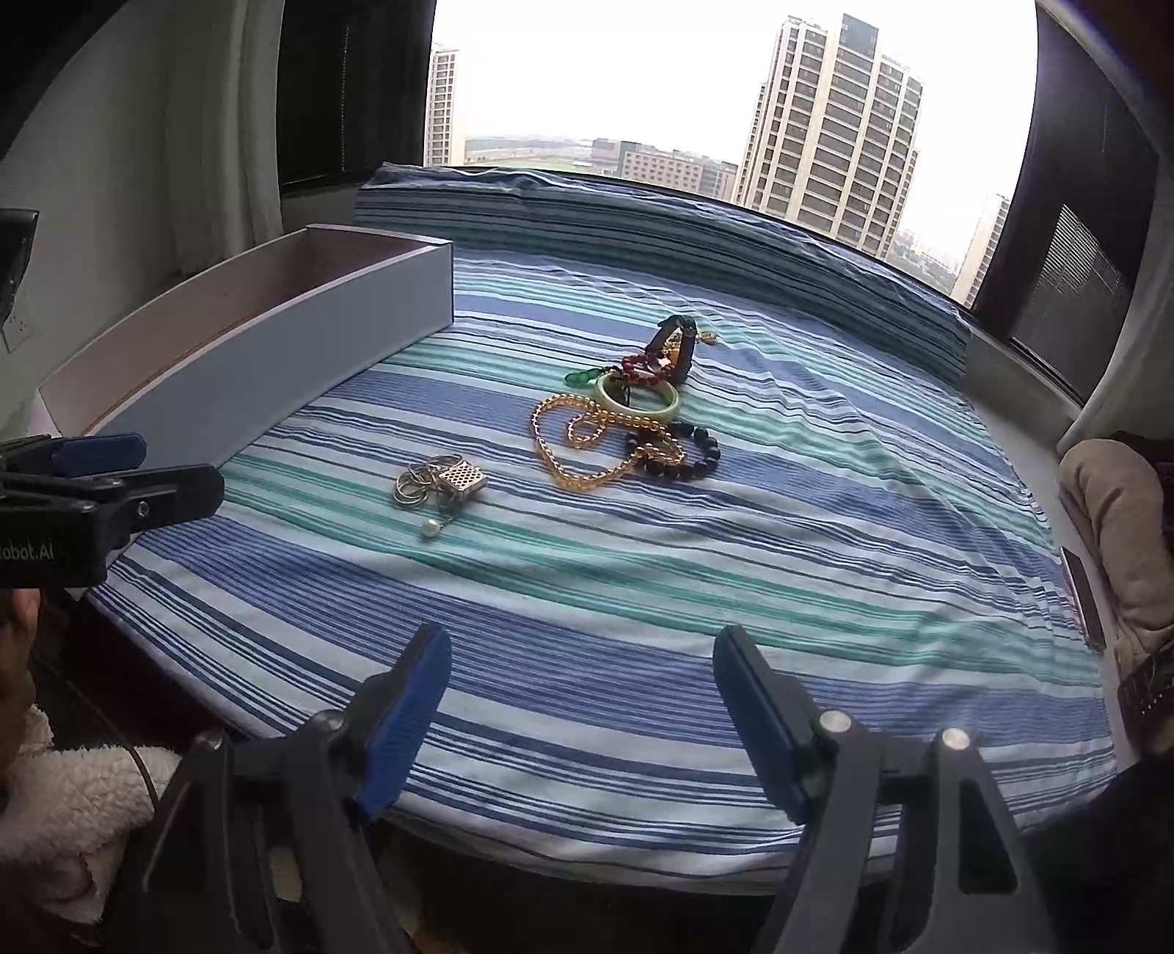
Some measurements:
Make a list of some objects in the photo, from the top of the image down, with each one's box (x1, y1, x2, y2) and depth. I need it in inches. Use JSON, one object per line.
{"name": "pale green bangle", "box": [594, 371, 680, 423], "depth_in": 16.2}
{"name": "gold bead necklace", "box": [531, 393, 685, 491], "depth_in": 14.5}
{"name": "black bead bracelet", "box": [625, 419, 721, 481], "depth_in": 14.7}
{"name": "silver chain jewelry", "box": [392, 454, 487, 539], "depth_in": 11.6}

